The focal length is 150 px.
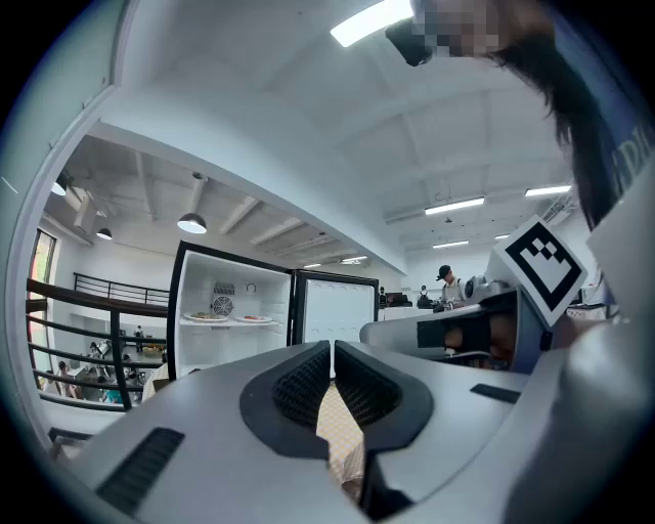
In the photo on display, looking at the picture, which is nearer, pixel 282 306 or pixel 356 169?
pixel 282 306

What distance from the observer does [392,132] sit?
196.8cm

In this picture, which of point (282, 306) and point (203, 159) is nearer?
point (282, 306)

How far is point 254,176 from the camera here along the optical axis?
52.83 inches

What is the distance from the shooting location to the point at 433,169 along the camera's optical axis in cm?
241.9

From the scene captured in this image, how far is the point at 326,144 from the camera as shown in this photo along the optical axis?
7.788ft

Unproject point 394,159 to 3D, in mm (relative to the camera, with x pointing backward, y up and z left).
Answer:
(-2435, 1960, -1222)

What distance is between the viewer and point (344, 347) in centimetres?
9.5

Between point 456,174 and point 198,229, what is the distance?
5.04 meters

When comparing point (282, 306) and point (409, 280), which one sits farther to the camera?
point (409, 280)

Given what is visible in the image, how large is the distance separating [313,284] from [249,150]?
163.4cm

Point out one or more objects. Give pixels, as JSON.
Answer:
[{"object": "fridge", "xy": [230, 318]}]

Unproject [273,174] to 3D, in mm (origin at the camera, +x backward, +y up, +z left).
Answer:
(-1535, 1003, 615)

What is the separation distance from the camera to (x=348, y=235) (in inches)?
103.56

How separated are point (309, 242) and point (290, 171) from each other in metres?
3.26

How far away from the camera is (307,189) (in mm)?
1950

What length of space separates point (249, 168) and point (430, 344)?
5.896 feet

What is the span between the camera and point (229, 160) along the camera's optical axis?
3.729 feet
